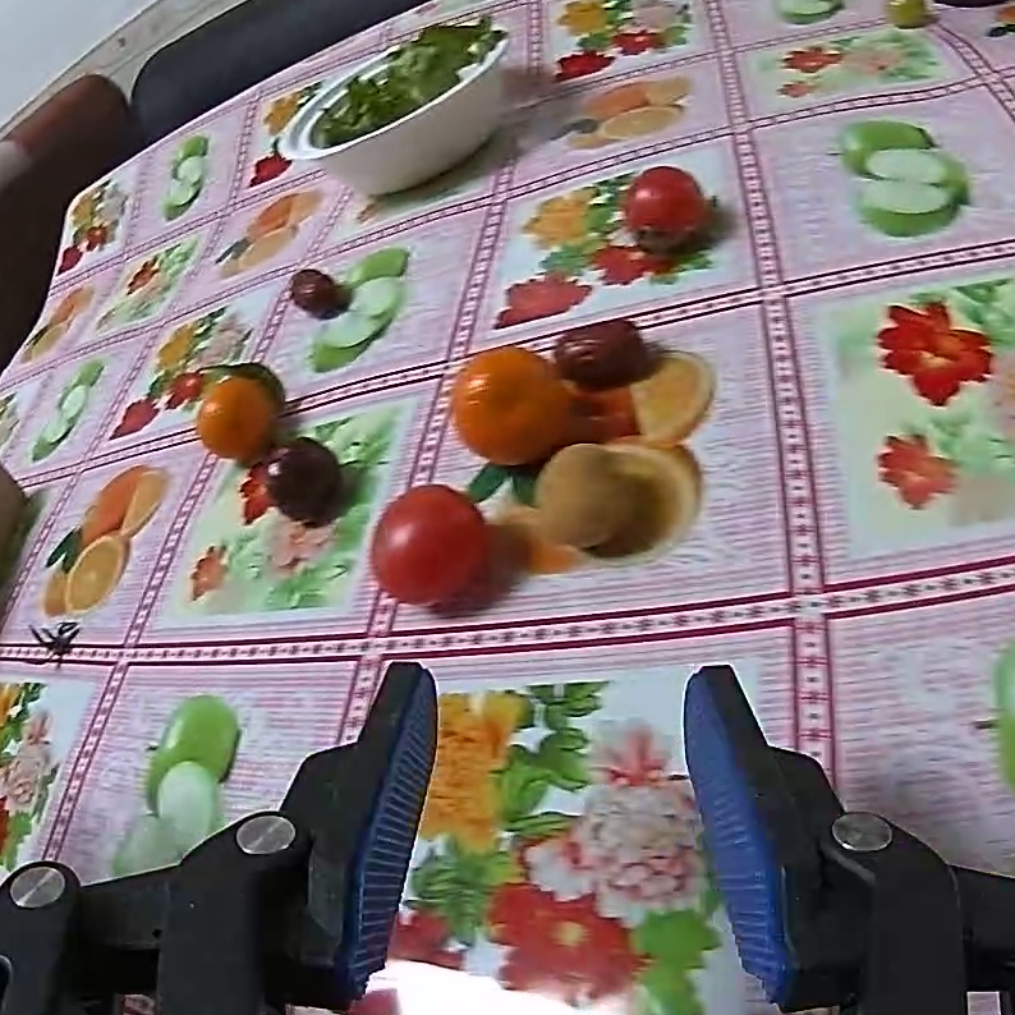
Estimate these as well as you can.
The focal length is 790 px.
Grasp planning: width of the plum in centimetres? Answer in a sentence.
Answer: From the image, the width of the plum is estimated at 3.1 centimeters.
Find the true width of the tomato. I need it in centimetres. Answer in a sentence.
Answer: To fit around the tomato, the fingers should spread 3.5 centimeters.
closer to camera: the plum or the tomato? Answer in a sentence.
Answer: Comparing how far the plum and the tomato are from the camera, the nearer is the tomato.
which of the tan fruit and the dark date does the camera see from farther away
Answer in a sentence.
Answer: Of the tan fruit and the dark date, the one farther from the camera is the dark date.
